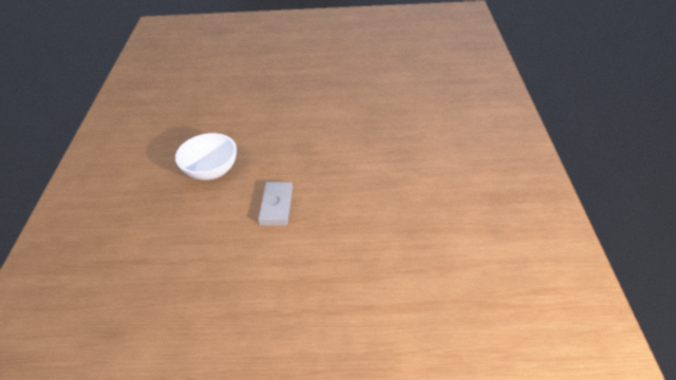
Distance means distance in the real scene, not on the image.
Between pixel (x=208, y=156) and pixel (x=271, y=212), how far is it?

about 19.2 cm

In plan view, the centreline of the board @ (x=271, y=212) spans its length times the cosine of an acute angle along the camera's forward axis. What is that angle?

about 5 deg

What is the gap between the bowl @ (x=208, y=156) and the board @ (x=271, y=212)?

about 6.7 cm

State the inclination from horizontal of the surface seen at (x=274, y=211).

about 1 deg

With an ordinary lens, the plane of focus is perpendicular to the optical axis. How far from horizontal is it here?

about 45 deg

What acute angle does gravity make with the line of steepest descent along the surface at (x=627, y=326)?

about 90 deg

